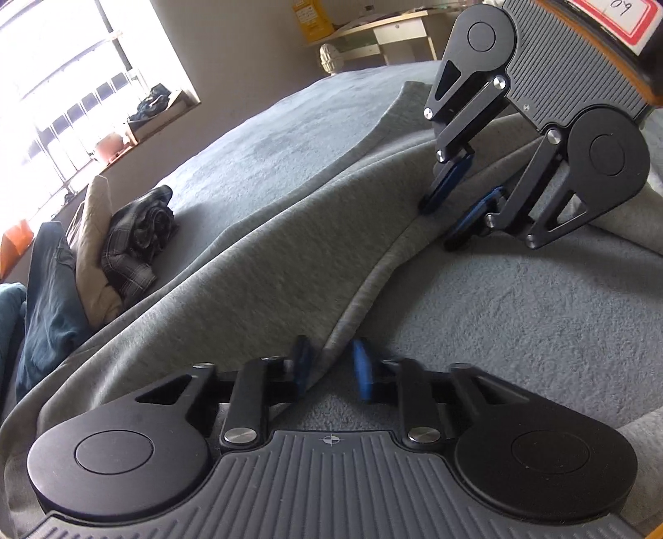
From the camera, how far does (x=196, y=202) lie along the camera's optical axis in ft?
1.407

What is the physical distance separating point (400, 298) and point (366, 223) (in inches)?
1.75

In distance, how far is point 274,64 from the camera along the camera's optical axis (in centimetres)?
140.4

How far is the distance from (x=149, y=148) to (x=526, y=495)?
160.1 cm

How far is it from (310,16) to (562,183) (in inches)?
70.86

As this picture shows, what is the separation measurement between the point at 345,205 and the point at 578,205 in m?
0.114

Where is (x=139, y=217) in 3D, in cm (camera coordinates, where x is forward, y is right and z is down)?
(33.2, -24.4, -6.9)

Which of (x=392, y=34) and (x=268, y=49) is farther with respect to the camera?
(x=268, y=49)

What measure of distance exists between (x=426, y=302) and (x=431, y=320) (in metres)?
0.013

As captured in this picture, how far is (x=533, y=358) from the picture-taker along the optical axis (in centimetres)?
11.4

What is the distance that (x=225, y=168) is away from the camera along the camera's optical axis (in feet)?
1.671

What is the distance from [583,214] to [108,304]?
38.8 centimetres

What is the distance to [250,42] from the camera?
1272 mm

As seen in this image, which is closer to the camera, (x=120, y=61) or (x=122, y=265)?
(x=122, y=265)

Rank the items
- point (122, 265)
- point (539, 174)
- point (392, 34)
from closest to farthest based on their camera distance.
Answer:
point (539, 174) < point (122, 265) < point (392, 34)

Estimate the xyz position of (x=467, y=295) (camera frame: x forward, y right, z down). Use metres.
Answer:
(0.153, 0.070, 0.012)

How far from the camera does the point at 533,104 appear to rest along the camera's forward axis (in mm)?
98

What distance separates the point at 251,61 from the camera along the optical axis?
4.347 ft

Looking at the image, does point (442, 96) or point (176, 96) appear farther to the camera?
point (176, 96)

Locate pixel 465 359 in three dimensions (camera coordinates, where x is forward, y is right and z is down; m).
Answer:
(0.128, 0.060, 0.040)

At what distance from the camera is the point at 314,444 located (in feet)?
0.191

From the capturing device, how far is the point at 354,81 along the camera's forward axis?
71.9 centimetres

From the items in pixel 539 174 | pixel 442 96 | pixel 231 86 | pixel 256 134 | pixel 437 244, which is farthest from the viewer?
pixel 231 86
